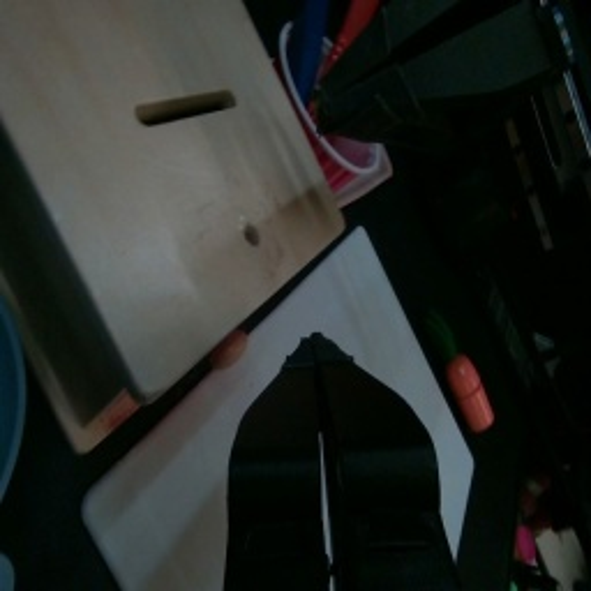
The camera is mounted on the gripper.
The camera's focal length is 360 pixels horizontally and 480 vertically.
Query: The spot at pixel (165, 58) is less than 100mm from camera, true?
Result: No.
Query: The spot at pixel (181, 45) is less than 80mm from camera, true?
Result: No.
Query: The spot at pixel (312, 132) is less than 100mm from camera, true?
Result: No.
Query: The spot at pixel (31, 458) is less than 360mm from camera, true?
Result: Yes.
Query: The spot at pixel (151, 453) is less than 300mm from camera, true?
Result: Yes.
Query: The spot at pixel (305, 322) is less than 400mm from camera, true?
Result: Yes.
